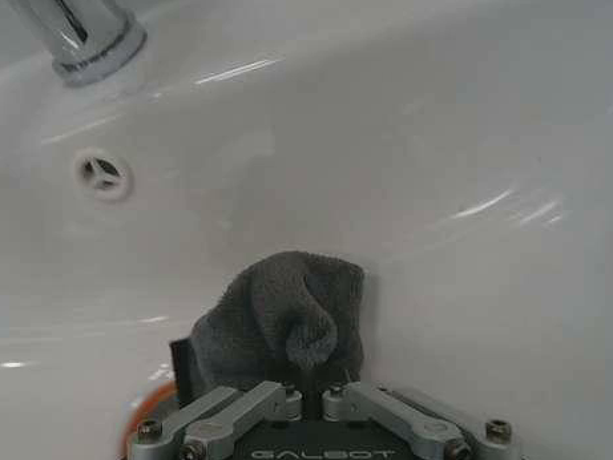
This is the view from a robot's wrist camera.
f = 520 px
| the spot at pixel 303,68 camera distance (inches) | 8 |
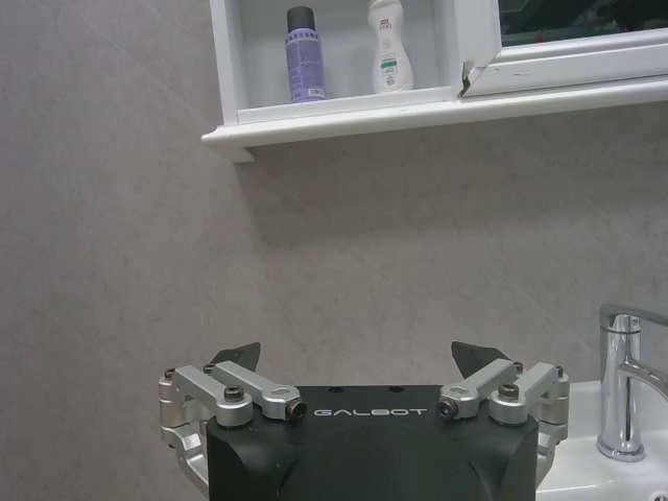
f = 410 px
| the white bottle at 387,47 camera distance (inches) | 19 |
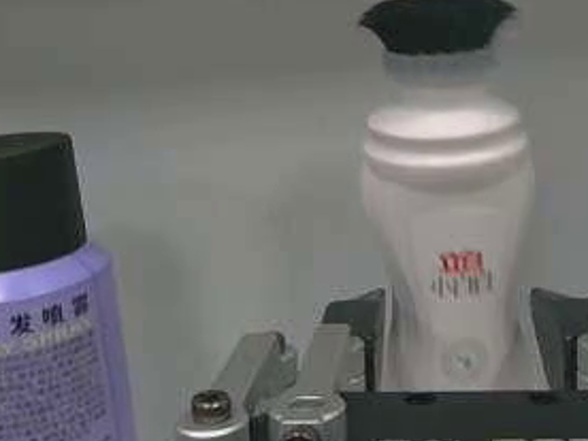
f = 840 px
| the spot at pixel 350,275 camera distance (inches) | 11 |
